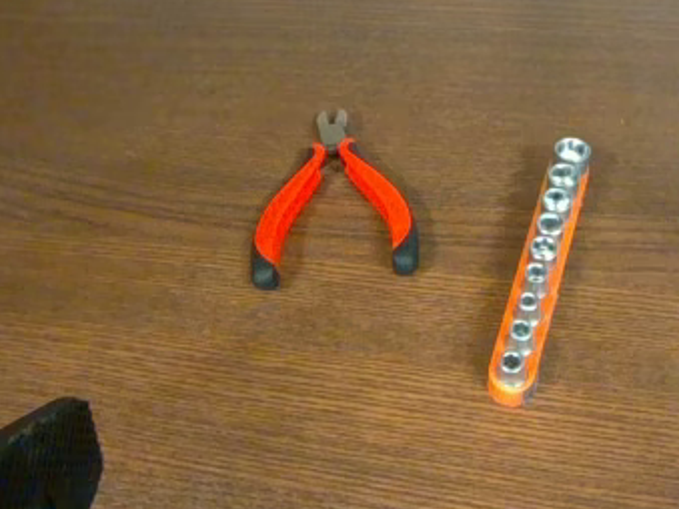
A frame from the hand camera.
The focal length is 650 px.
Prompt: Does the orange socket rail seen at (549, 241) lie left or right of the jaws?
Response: Right.

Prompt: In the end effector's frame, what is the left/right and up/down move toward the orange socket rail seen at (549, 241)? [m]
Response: 0.057 metres right and 0.059 metres down.

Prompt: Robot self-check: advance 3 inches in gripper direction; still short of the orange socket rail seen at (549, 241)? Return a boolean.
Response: True

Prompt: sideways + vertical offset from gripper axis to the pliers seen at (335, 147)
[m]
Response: 0.037 metres left and 0.045 metres down.

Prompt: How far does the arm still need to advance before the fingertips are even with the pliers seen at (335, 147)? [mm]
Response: 229 millimetres.

